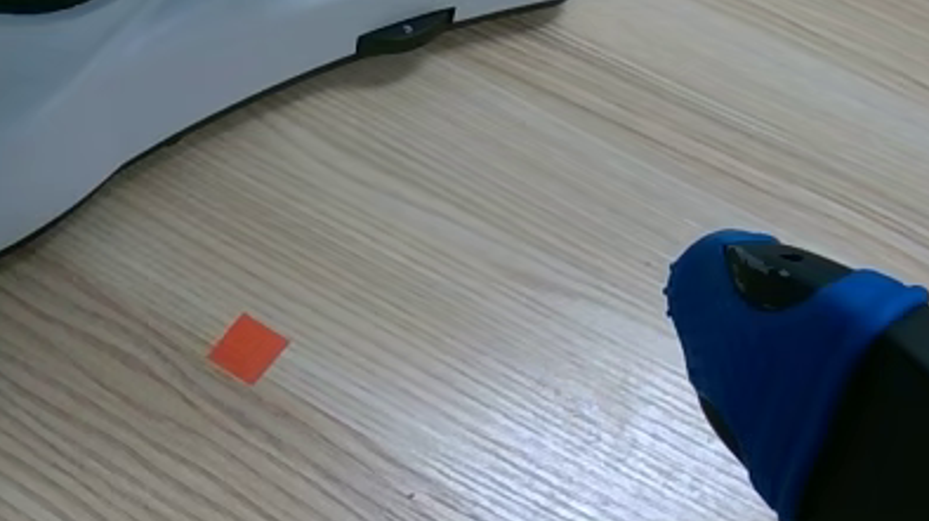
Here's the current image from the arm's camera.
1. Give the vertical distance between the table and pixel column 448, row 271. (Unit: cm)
Approx. 0.0 cm
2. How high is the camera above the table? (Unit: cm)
Approx. 28.2 cm
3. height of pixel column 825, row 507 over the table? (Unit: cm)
Approx. 19.2 cm
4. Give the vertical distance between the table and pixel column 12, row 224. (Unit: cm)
Approx. 2.6 cm
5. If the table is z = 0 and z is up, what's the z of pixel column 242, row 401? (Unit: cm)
Approx. 0.0 cm
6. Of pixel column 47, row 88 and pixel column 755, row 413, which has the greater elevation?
Pixel column 755, row 413
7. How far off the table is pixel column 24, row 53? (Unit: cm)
Approx. 6.7 cm
